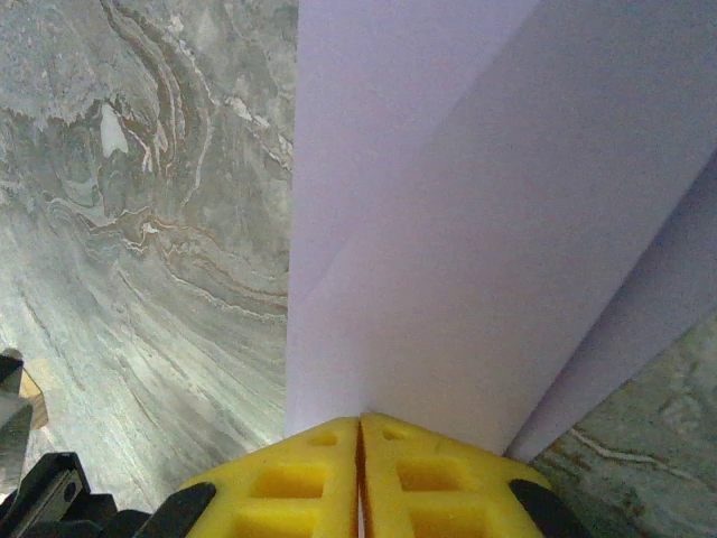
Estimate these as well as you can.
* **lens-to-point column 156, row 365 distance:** 166 mm
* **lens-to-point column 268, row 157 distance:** 98 mm
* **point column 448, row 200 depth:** 71 mm
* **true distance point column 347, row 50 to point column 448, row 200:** 33 mm
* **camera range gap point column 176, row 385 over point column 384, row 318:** 73 mm
